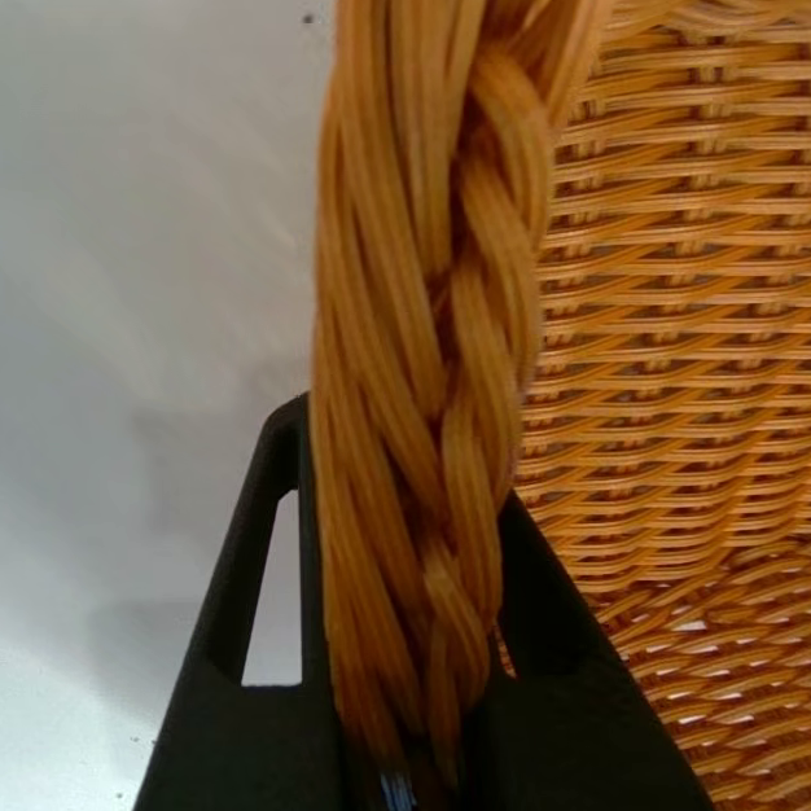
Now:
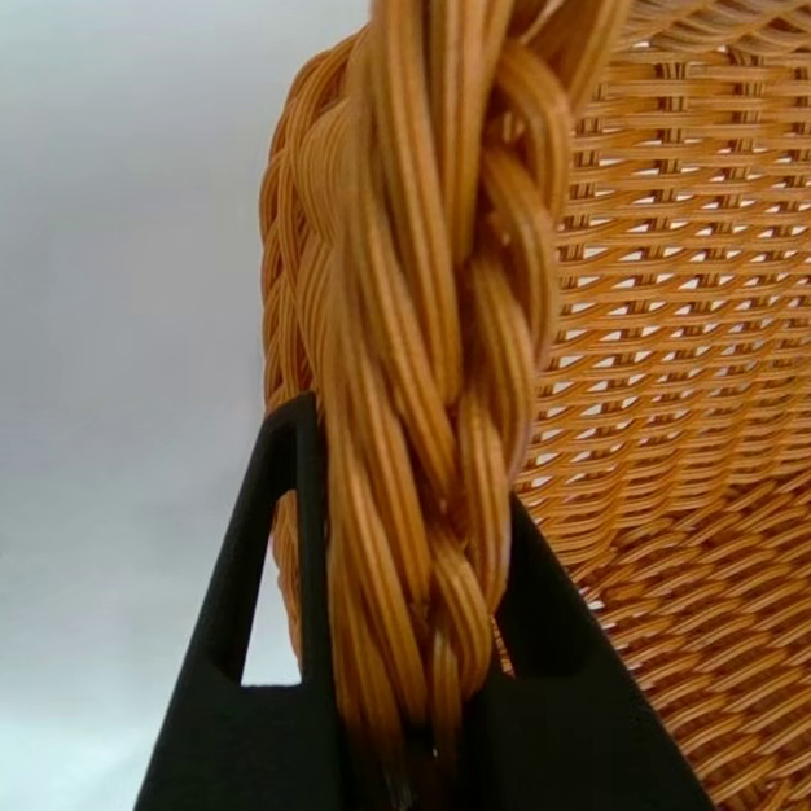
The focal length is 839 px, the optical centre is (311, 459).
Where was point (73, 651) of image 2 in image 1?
out of view
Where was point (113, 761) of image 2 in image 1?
out of view
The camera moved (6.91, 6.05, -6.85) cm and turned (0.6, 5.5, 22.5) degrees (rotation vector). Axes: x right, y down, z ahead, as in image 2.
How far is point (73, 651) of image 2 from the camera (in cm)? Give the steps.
In image 1: out of view, so can't triangulate
Depth by eye ≈ 29.6 cm
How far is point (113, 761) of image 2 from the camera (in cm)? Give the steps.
In image 1: out of view, so can't triangulate
Depth by eye ≈ 32.0 cm
